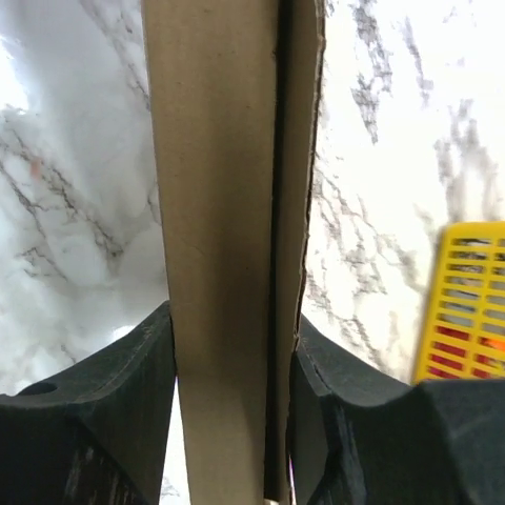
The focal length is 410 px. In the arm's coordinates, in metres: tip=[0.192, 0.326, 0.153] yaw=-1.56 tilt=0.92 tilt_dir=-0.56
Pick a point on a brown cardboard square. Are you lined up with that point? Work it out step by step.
Brown cardboard square: pixel (210, 49)
Where the gripper would land, going straight down: (109, 262)
Gap right in the image ≈ -0.027 m, ignoring height (the point only appears right of the landing spot because of the viewpoint)
Gap up in the image ≈ 0.073 m
Image right, in the arm's axes = (cos(yaw), sin(yaw)) = (cos(-1.56), sin(-1.56)) = (0.011, -1.000)
Image up, in the arm's axes = (-sin(yaw), cos(yaw)) = (1.000, 0.011)
Move = gap right × image right + gap up × image up = -0.027 × (0.011, -1.000) + 0.073 × (1.000, 0.011) = (0.073, 0.028) m
New position = tip + move = (0.192, 0.326) + (0.073, 0.028) = (0.265, 0.354) m
Distance to move = √(0.073² + 0.028²) = 0.078 m
Lined up (within 0.02 m)? 0.078 ≥ 0.02, so no
